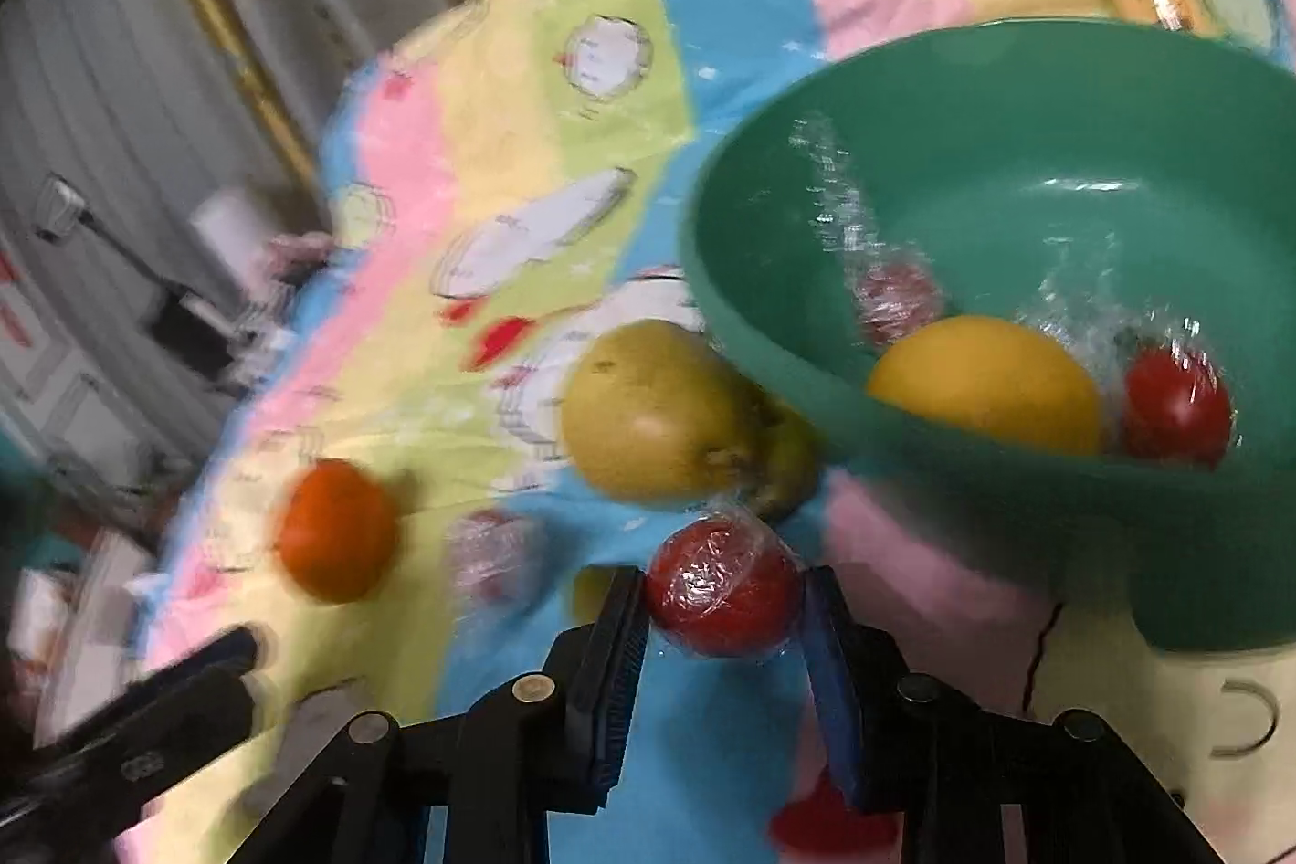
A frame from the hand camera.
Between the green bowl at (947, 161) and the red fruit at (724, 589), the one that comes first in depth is the red fruit.
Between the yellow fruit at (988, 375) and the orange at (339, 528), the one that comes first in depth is the yellow fruit.
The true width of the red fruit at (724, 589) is 32 millimetres.
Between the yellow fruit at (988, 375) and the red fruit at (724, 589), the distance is 67 millimetres.
